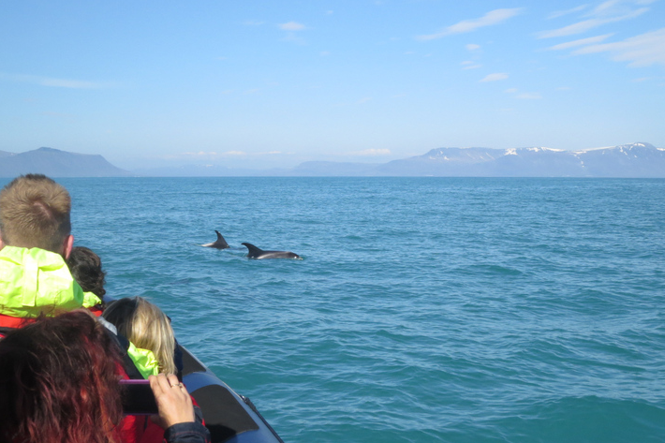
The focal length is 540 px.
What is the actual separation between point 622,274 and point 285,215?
30.2 m

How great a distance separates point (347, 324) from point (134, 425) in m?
9.43

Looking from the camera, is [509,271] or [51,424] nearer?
[51,424]

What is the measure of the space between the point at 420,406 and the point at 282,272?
35.3ft

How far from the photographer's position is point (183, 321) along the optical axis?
11.8 meters

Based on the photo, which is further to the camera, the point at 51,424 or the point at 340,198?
the point at 340,198

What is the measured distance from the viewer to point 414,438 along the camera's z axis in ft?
23.1

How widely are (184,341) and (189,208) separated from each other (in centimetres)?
4270

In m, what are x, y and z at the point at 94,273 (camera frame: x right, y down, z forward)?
(-2.31, 0.50, 5.21)

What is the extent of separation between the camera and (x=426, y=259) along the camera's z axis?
838 inches

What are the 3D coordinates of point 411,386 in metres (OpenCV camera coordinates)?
(1.28, 2.67, 8.66)

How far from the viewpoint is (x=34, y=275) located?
8.63 ft

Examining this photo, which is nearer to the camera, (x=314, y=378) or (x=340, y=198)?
(x=314, y=378)

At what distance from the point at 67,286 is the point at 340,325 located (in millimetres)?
9413

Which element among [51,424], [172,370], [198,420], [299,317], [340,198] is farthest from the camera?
[340,198]

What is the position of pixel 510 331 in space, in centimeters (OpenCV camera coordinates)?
(386, 237, 1156)

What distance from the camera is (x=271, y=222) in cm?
3886

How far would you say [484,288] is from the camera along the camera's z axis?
15.9 meters

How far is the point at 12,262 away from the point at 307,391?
6.34 metres

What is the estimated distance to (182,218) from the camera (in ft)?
130

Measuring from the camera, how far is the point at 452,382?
8794 millimetres

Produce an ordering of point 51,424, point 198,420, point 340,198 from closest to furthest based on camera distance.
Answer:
point 51,424
point 198,420
point 340,198

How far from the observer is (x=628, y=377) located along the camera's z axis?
917 cm
